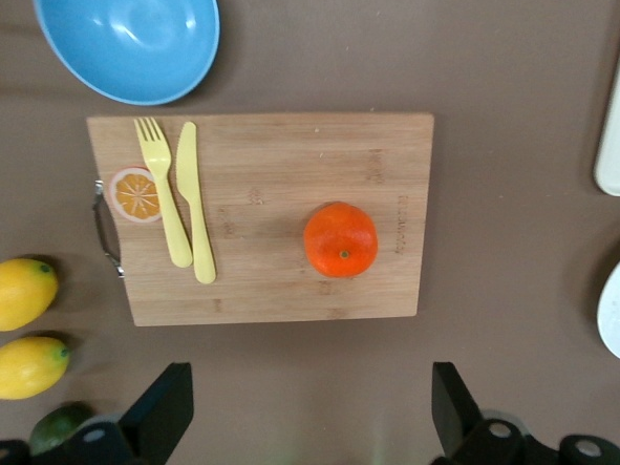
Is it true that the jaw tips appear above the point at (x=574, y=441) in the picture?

Yes

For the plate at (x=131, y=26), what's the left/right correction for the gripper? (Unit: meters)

Left 0.169 meters

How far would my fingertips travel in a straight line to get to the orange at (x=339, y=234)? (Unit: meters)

0.221 meters

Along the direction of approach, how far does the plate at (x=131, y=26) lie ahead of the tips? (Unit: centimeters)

20.2 centimeters

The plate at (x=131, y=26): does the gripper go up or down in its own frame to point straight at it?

Up

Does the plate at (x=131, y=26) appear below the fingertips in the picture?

No

